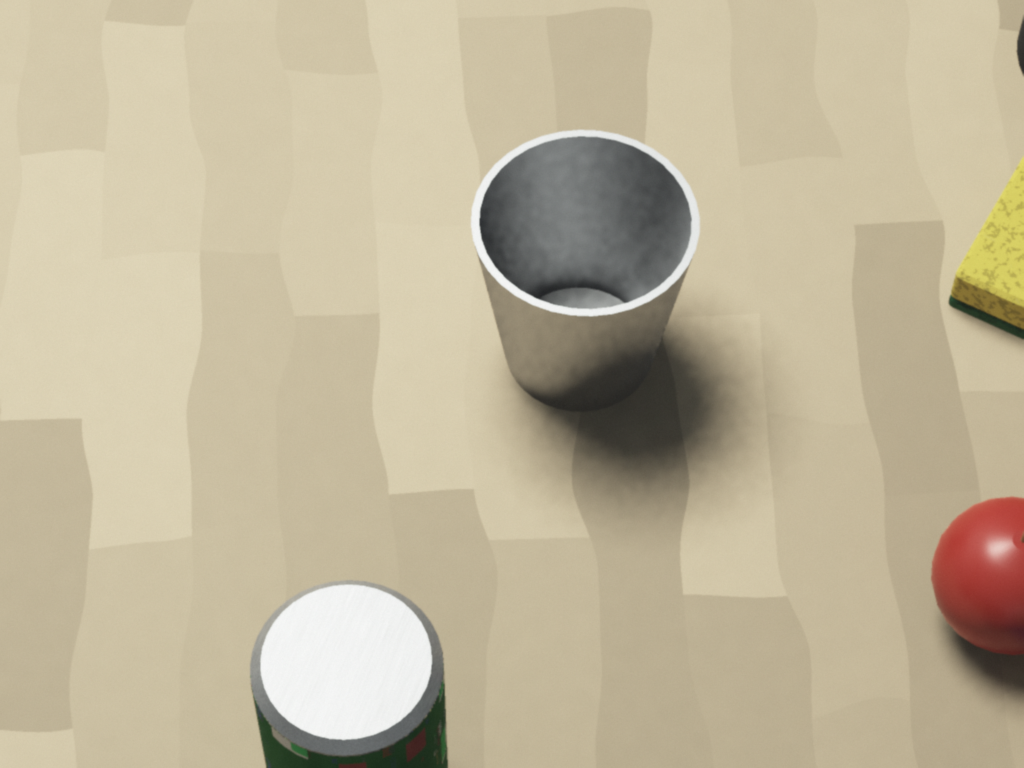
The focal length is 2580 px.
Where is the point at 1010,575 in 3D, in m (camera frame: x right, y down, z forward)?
(0.188, 0.072, 0.972)

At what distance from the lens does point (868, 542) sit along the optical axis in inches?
40.97

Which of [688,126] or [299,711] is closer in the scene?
[299,711]

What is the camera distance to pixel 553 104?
3.802 ft

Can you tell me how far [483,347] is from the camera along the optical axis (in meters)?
1.09

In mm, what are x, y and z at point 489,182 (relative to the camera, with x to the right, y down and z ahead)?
(-9, -80, 1021)

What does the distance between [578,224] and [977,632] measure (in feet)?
0.78

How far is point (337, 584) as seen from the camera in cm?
89.3

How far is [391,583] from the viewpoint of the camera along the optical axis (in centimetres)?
103.0

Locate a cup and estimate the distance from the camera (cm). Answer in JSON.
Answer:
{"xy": [583, 254], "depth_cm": 108.5}

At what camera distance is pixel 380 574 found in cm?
103.2

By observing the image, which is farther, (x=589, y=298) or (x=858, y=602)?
(x=589, y=298)

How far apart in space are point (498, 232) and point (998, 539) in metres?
0.23

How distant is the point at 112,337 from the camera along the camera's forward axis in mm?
1091

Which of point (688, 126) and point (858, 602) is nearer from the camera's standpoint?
point (858, 602)

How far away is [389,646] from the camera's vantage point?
87.9 cm

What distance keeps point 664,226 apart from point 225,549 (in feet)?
0.72

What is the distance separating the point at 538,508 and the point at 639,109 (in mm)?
210
